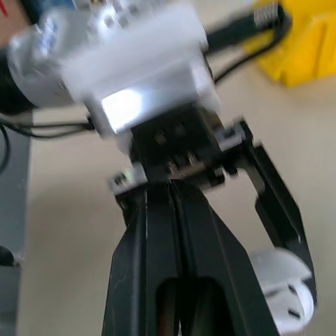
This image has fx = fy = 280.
### Where along the depth axis is the case at [281, 283], counting from the camera (cm)? Just the number.
10.5

### Where along the depth axis is the spot at [29, 86], counting from the camera (cm)? Just the number.
20.9

### Where along the depth axis is the spot at [110, 113], counting from the camera (cm)? Just the number.
11.0

### Where along the depth axis is the spot at [205, 216], counting from the camera (cm)? Just the number.
7.2

### Where along the depth axis is the spot at [169, 127], counting from the camera (cm)? Just the number.
11.6

### Where along the depth axis is the spot at [135, 161], counting from the camera (cm)? Just the number.
12.4

### Depth ordering question: the spot at [193, 178] in front of the spot at [178, 218] relative to the camera? Return a boolean.
False

### Give me the direct distance from the spot at [29, 86] to the case at [281, 283]. In cm, please. Just the number.
21.1

